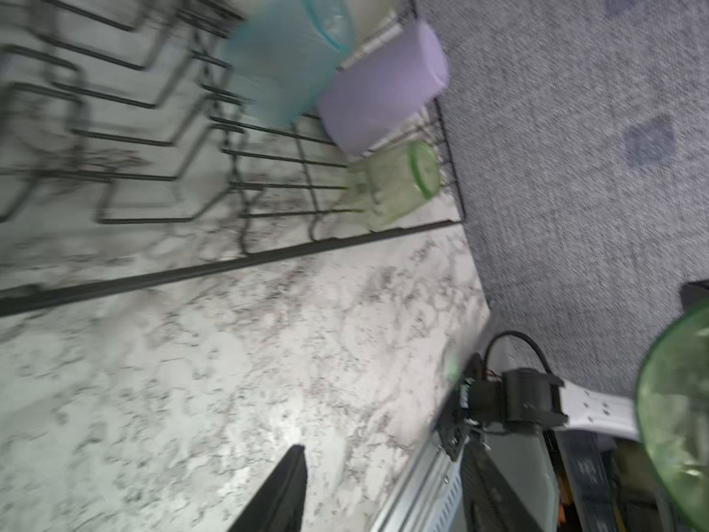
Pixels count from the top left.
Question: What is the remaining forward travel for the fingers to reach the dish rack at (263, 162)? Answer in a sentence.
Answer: The remaining forward travel before the fingers are even with the dish rack at (263, 162) is 27.0 centimetres.

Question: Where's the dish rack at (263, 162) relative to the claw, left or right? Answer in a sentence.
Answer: In this image, the dish rack at (263, 162) sits on the gripper's left.

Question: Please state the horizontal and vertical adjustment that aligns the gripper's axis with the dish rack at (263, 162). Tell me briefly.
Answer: Shift 11.6 centimetres left and 5.1 centimetres up.

